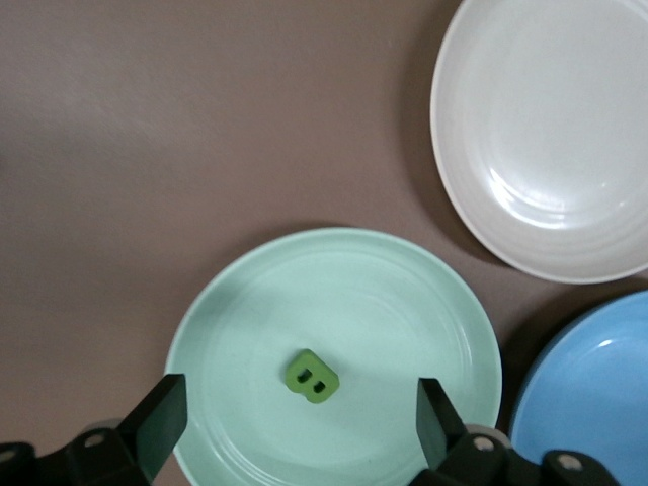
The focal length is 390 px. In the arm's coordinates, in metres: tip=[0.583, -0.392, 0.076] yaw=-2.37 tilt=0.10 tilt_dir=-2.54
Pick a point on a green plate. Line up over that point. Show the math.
Green plate: at (406, 305)
Spot straight below the gripper: (298, 337)
Offset right in the image ≈ 0.067 m
Offset up in the image ≈ 0.017 m
Image right, in the arm's axes = (cos(yaw), sin(yaw)) = (cos(-2.37), sin(-2.37)) = (-0.717, -0.697)
Image up, in the arm's axes = (-sin(yaw), cos(yaw)) = (0.697, -0.717)
Move = offset right × image right + offset up × image up = 0.067 × (-0.717, -0.697) + 0.017 × (0.697, -0.717) = (-0.036, -0.059) m
Goal = tip + move = (0.583, -0.392) + (-0.036, -0.059) = (0.547, -0.451) m
Distance to move = √((-0.036)² + (-0.059)²) = 0.069 m
Already lined up (within 0.02 m)? 0.069 ≥ 0.02, so no
